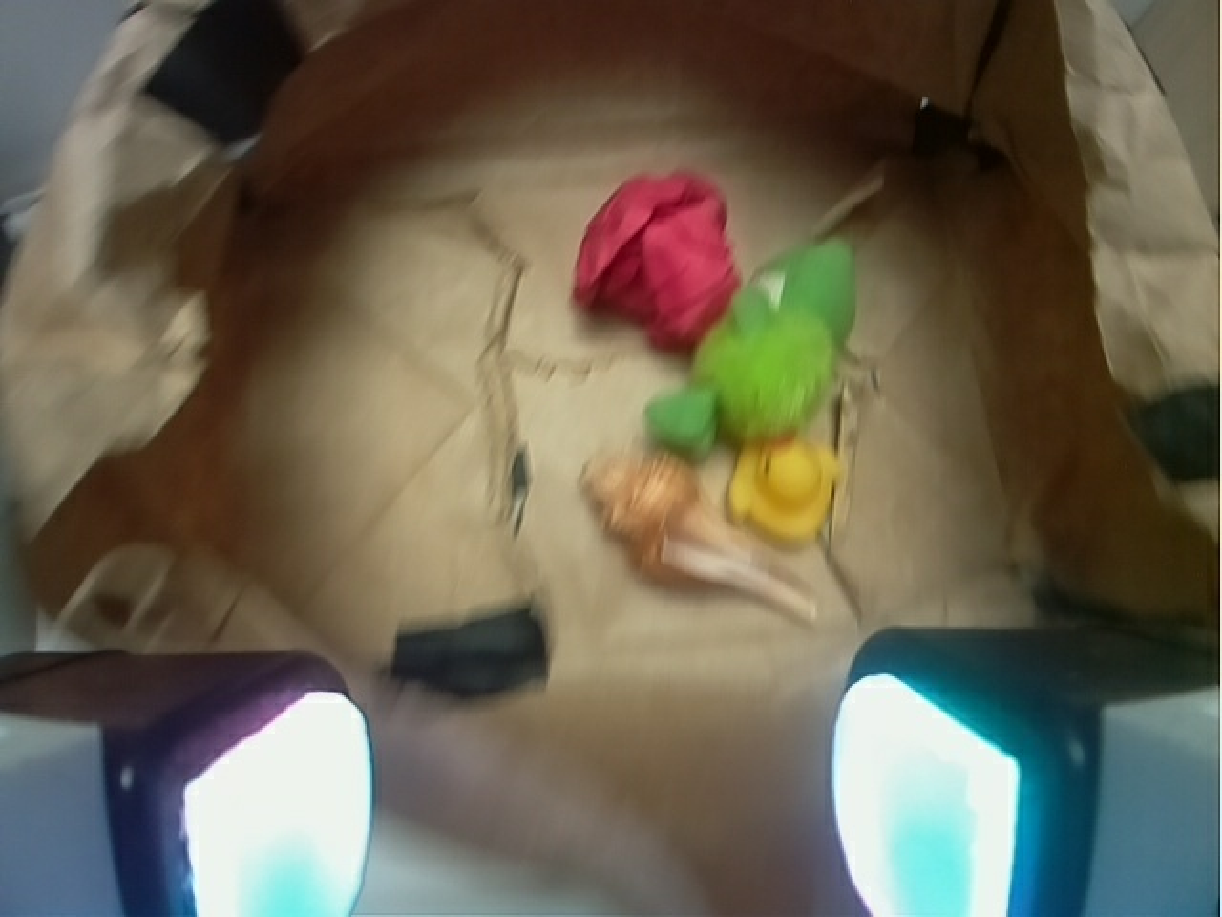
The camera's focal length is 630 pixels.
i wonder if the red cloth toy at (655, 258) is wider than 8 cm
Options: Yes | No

No

